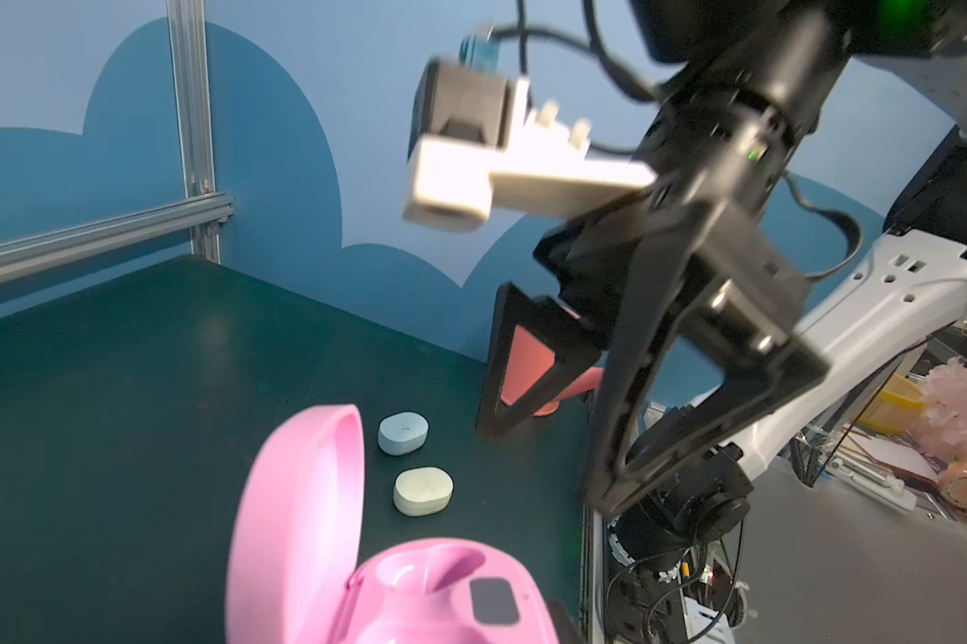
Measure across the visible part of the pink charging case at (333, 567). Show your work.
Physical size ≈ 5.1 cm
Edge pixels: (229, 567), (524, 567)
Apparent size = 524 - 229 = 295 px
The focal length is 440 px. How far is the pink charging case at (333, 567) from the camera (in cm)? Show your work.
Depth = focal length · physical size / apparent size = 440 · 5.1 / 295 = 7.6 cm
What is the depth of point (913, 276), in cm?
32.3
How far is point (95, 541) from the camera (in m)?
0.334
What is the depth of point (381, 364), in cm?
60.1
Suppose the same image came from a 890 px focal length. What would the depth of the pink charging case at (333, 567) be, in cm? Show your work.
Depth = focal length · physical size / apparent size = 890 · 5.1 / 295 = 15.4 cm
